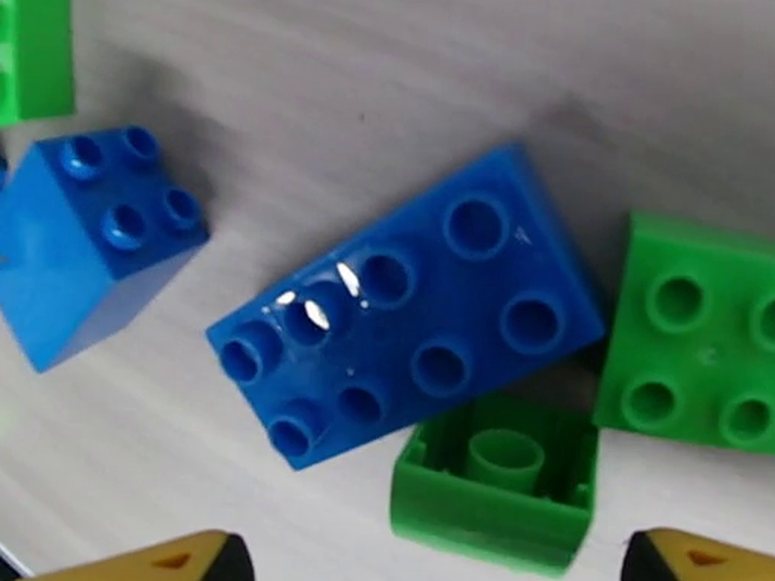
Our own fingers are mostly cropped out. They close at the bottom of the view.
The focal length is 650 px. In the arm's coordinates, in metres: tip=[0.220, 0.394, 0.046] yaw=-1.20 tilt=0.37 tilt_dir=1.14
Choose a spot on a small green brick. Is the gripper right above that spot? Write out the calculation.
Small green brick: pixel (496, 477)
Spot straight below the gripper: (465, 565)
Error right in the picture ≈ 0.004 m
Error up in the picture ≈ 0.015 m
Picture right, in the arm's axes = (cos(yaw), sin(yaw)) = (cos(-1.20), sin(-1.20)) = (0.362, -0.932)
Picture up, in the arm's axes = (-sin(yaw), cos(yaw)) = (0.932, 0.362)
Move = error right × picture right + error up × picture up = 0.004 × (0.362, -0.932) + 0.015 × (0.932, 0.362) = (0.015, 0.002) m
New position = tip + move = (0.220, 0.394) + (0.015, 0.002) = (0.235, 0.396) m
Distance to move = √(0.015² + 0.002²) = 0.015 m
Lined up (within 0.02 m)? 0.015 < 0.02, so yes
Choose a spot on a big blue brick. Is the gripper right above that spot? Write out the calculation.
Big blue brick: pixel (461, 293)
Spot straight below the gripper: (465, 565)
Error right in the picture ≈ -0.003 m
Error up in the picture ≈ 0.041 m
Picture right, in the arm's axes = (cos(yaw), sin(yaw)) = (cos(-1.20), sin(-1.20)) = (0.362, -0.932)
Picture up, in the arm's axes = (-sin(yaw), cos(yaw)) = (0.932, 0.362)
Move = error right × picture right + error up × picture up = -0.003 × (0.362, -0.932) + 0.041 × (0.932, 0.362) = (0.037, 0.018) m
New position = tip + move = (0.220, 0.394) + (0.037, 0.018) = (0.257, 0.412) m
Distance to move = √(0.037² + 0.018²) = 0.041 m
Lined up (within 0.02 m)? 0.041 ≥ 0.02, so no
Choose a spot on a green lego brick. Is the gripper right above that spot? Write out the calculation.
Green lego brick: pixel (753, 345)
Spot straight below the gripper: (465, 565)
Error right in the picture ≈ 0.040 m
Error up in the picture ≈ 0.035 m
Picture right, in the arm's axes = (cos(yaw), sin(yaw)) = (cos(-1.20), sin(-1.20)) = (0.362, -0.932)
Picture up, in the arm's axes = (-sin(yaw), cos(yaw)) = (0.932, 0.362)
Move = error right × picture right + error up × picture up = 0.040 × (0.362, -0.932) + 0.035 × (0.932, 0.362) = (0.047, -0.025) m
New position = tip + move = (0.220, 0.394) + (0.047, -0.025) = (0.267, 0.369) m
Distance to move = √(0.047² + (-0.025)²) = 0.053 m
Lined up (within 0.02 m)? 0.053 ≥ 0.02, so no
